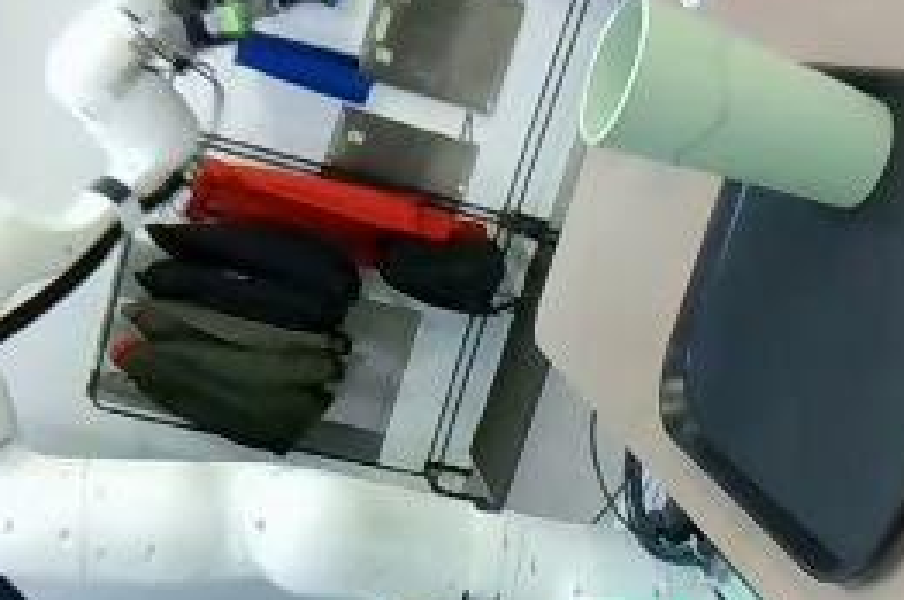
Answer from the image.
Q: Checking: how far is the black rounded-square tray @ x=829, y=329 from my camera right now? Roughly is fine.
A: 27 inches.
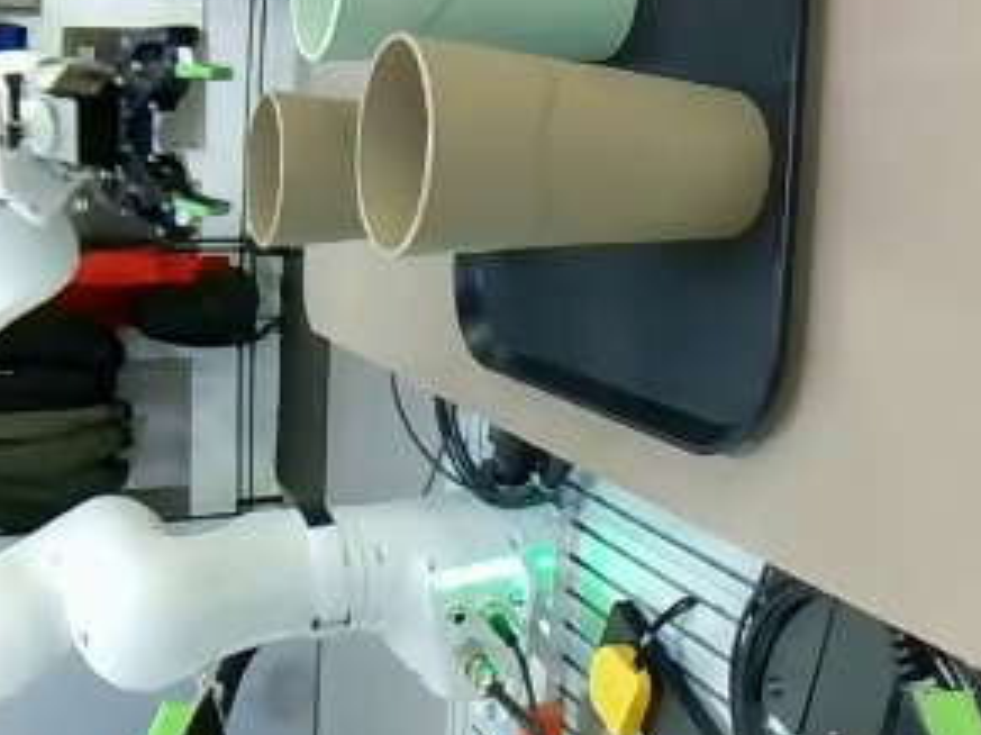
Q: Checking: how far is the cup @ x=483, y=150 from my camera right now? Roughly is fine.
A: 17 inches.
